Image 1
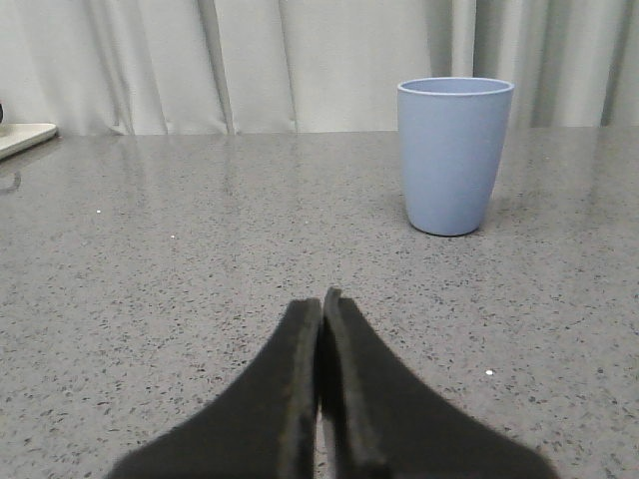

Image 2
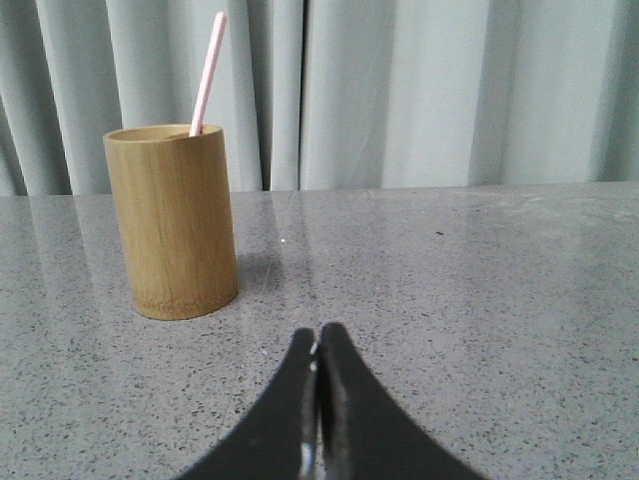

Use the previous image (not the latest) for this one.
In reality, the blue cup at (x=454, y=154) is 6.8 cm wide.
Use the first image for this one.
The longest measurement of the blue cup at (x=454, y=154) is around 12.2 cm.
